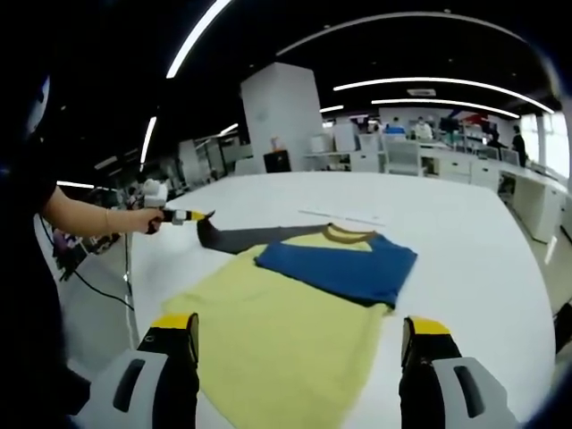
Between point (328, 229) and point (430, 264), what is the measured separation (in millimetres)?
256

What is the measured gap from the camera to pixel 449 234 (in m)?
0.337

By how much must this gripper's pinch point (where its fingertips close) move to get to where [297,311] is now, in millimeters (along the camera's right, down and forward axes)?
(-10, 67, 138)

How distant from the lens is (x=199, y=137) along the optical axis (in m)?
4.189

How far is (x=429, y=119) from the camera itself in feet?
12.477

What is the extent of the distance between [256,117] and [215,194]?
2572 millimetres

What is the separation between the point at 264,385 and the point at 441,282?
30.2 centimetres

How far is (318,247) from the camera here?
403mm

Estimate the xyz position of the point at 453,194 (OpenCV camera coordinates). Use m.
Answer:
(0.584, -0.132, 0.517)

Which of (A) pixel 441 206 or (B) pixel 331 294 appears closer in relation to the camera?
(B) pixel 331 294

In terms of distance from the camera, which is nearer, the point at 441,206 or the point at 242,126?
the point at 441,206

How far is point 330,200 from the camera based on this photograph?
2.169 ft

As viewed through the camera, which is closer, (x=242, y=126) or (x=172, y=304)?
(x=172, y=304)

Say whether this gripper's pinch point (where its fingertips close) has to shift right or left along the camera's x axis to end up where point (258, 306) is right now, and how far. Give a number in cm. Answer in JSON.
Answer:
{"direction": "left", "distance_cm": 7.2}

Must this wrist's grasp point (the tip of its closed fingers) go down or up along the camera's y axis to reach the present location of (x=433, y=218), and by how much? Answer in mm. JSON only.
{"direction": "up", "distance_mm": 86}

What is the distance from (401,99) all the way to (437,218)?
5.756m

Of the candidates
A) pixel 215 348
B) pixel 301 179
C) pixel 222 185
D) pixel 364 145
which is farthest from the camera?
pixel 364 145

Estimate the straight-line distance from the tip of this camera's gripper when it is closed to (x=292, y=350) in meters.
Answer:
0.127

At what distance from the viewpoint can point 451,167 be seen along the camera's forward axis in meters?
1.525

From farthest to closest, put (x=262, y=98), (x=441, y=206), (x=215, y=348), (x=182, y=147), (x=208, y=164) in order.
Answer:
(x=208, y=164) > (x=182, y=147) > (x=262, y=98) > (x=441, y=206) > (x=215, y=348)

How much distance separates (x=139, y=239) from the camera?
0.745 meters

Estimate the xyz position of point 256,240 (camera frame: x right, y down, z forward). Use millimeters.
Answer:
(-102, 29, 489)

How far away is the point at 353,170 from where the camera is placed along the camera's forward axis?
7.728ft

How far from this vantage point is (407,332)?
0.269ft

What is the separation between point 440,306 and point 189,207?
50.12 inches

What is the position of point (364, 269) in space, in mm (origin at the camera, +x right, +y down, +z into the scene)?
(118, 69, 311)

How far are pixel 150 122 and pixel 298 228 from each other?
494.5 centimetres
